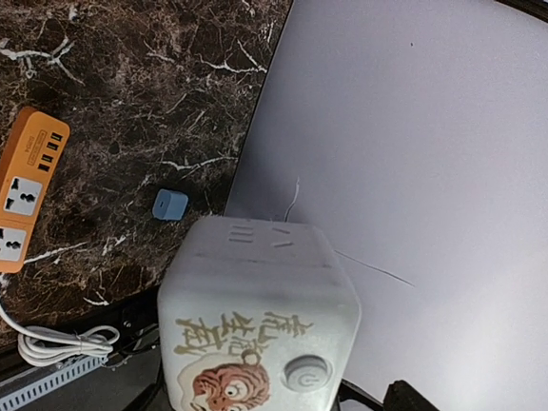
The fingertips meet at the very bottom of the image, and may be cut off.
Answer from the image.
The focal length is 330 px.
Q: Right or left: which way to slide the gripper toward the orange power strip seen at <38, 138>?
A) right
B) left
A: B
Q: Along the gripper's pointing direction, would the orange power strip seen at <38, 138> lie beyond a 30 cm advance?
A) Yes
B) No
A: B
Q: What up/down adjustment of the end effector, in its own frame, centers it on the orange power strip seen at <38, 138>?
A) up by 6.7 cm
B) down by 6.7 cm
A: A
